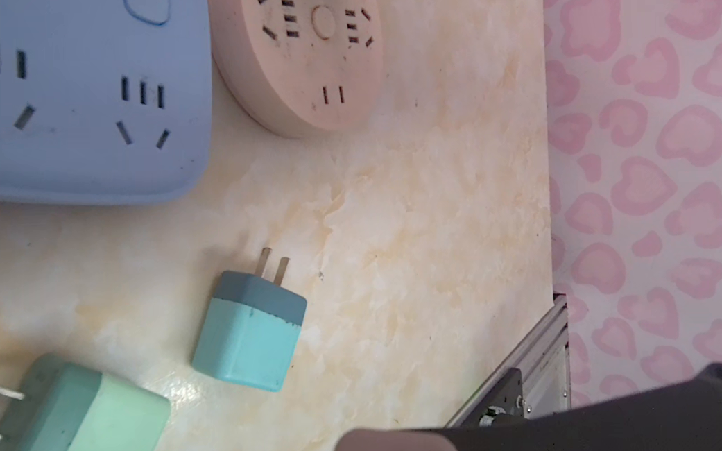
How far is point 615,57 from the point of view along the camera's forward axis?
1.978 ft

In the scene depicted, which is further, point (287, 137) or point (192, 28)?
point (287, 137)

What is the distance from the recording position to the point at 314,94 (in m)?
0.24

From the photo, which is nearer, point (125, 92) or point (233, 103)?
point (125, 92)

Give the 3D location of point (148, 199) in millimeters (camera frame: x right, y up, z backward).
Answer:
(-77, 8, -175)

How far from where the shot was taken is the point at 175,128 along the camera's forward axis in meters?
0.18

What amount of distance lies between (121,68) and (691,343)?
2.324 feet

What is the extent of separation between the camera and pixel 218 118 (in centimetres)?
23.1

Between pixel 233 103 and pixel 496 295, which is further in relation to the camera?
pixel 496 295

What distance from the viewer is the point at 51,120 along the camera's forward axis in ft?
0.49

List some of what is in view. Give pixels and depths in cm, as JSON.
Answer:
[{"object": "teal plug", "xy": [250, 336], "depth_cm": 21.1}, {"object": "square blue power strip", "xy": [24, 20], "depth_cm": 14.6}, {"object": "round pink socket", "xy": [305, 34], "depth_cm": 23.5}, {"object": "mint plug", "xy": [73, 436], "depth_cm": 15.5}]

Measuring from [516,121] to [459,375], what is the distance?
273 millimetres

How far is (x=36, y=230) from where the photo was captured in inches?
6.80

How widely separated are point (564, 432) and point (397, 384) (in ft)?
0.84

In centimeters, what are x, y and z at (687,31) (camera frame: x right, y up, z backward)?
(39.2, 21.5, -55.1)

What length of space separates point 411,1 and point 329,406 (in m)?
0.28

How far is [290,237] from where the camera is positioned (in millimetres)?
265

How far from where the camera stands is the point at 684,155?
57.1cm
